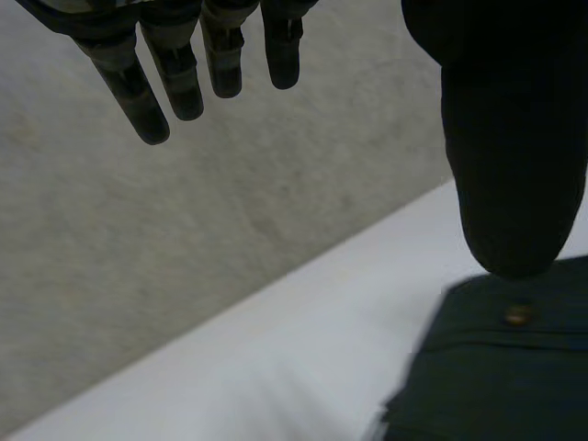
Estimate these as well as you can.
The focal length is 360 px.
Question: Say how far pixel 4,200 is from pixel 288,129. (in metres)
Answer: 0.475

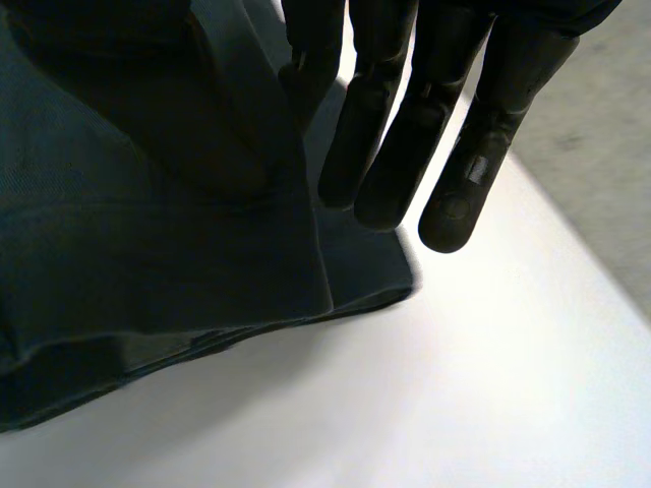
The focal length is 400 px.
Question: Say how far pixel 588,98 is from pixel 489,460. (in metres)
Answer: 0.512

